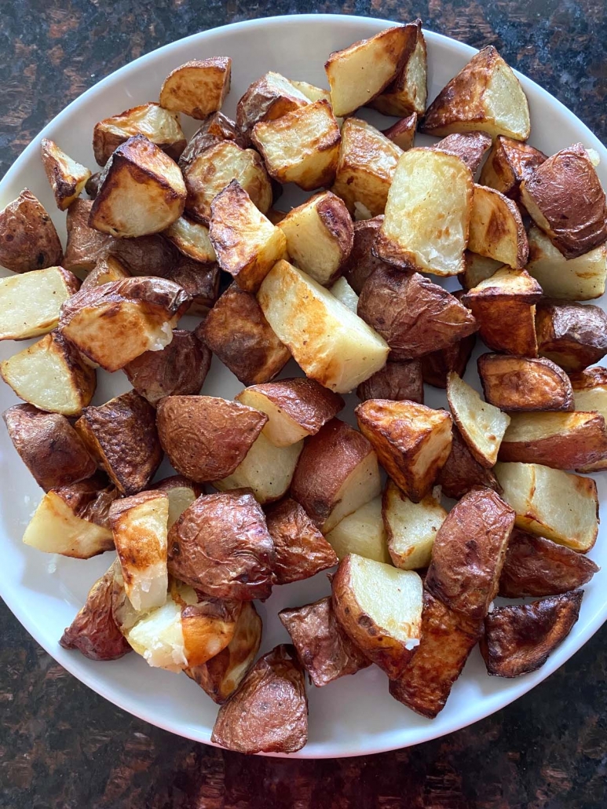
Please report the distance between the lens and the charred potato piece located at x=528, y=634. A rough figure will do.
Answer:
14 inches
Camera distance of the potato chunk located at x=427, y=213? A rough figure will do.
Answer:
14 inches
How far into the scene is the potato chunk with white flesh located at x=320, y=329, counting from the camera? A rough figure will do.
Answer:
14 inches
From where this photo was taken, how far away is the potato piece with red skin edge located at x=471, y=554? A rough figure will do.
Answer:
14 inches
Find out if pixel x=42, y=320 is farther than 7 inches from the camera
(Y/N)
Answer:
Y
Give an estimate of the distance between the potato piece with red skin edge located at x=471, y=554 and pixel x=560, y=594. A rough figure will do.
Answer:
2 inches
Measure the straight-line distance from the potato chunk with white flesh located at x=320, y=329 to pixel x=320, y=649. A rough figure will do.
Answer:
4 inches
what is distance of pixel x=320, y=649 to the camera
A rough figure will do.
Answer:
14 inches
